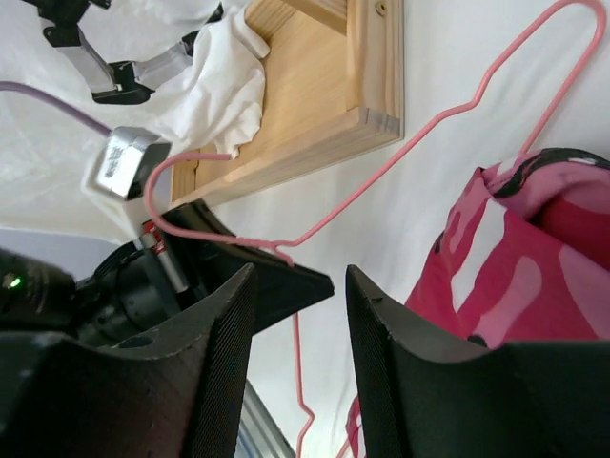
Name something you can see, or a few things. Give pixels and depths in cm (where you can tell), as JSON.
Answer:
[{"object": "trousers", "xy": [535, 257], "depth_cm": 16.6}, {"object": "hanger", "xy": [415, 140]}]

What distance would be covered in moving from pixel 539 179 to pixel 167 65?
1.733 ft

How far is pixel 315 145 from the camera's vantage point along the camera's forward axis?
1.114 ft

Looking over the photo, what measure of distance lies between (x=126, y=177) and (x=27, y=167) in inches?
13.84

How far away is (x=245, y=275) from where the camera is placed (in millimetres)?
132

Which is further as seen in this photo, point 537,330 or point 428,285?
point 428,285

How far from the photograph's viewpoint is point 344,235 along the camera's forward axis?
1.229 ft

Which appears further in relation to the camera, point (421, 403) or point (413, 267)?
point (413, 267)

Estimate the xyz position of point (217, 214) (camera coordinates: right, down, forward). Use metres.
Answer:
(-0.158, -0.026, 0.666)

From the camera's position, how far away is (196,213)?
10.25 inches

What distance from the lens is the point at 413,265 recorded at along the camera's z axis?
0.301 m

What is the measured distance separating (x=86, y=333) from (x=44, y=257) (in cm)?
60.5

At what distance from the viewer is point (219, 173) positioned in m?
0.664

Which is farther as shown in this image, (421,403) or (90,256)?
(90,256)

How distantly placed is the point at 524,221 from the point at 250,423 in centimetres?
45.7

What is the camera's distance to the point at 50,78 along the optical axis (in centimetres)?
47.7

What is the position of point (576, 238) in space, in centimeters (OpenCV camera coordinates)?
(11.8, 0.4, 16.2)

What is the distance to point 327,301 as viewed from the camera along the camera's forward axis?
388mm
